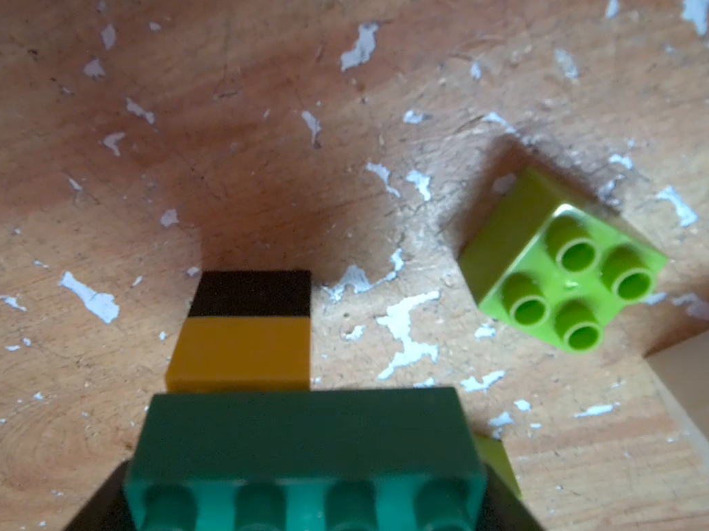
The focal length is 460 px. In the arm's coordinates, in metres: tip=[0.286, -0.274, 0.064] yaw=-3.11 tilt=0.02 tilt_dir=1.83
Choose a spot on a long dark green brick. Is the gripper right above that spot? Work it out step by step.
Long dark green brick: at (300, 449)
Going straight down, the gripper lands at: (300, 483)
Gap right in the image ≈ -0.001 m
Gap up in the image ≈ 0.015 m
Image right, in the arm's axes = (cos(yaw), sin(yaw)) = (cos(-3.11), sin(-3.11)) = (-1.000, -0.032)
Image up, in the arm's axes = (-sin(yaw), cos(yaw)) = (0.032, -1.000)
Move = gap right × image right + gap up × image up = -0.001 × (-1.000, -0.032) + 0.015 × (0.032, -1.000) = (0.001, -0.015) m
Goal = tip + move = (0.286, -0.274) + (0.001, -0.015) = (0.287, -0.289) m
Distance to move = √(0.001² + (-0.015)²) = 0.015 m
Lined up (within 0.02 m)? 0.015 < 0.02, so yes
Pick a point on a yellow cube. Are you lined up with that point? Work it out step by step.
Yellow cube: at (240, 354)
Going straight down, the gripper lands at: (300, 483)
Gap right in the image ≈ -0.015 m
Gap up in the image ≈ 0.014 m
Image right, in the arm's axes = (cos(yaw), sin(yaw)) = (cos(-3.11), sin(-3.11)) = (-1.000, -0.032)
Image up, in the arm's axes = (-sin(yaw), cos(yaw)) = (0.032, -1.000)
Move = gap right × image right + gap up × image up = -0.015 × (-1.000, -0.032) + 0.014 × (0.032, -1.000) = (0.015, -0.014) m
Goal = tip + move = (0.286, -0.274) + (0.015, -0.014) = (0.301, -0.288) m
Distance to move = √(0.015² + (-0.014)²) = 0.021 m
Lined up (within 0.02 m)? 0.021 ≥ 0.02, so no
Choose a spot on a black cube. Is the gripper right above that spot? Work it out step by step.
Black cube: at (250, 294)
Going straight down, the gripper lands at: (300, 483)
Gap right in the image ≈ -0.014 m
Gap up in the image ≈ 0.015 m
Image right, in the arm's axes = (cos(yaw), sin(yaw)) = (cos(-3.11), sin(-3.11)) = (-1.000, -0.032)
Image up, in the arm's axes = (-sin(yaw), cos(yaw)) = (0.032, -1.000)
Move = gap right × image right + gap up × image up = -0.014 × (-1.000, -0.032) + 0.015 × (0.032, -1.000) = (0.014, -0.015) m
Goal = tip + move = (0.286, -0.274) + (0.014, -0.015) = (0.300, -0.289) m
Distance to move = √(0.014² + (-0.015)²) = 0.021 m
Lined up (within 0.02 m)? 0.021 ≥ 0.02, so no
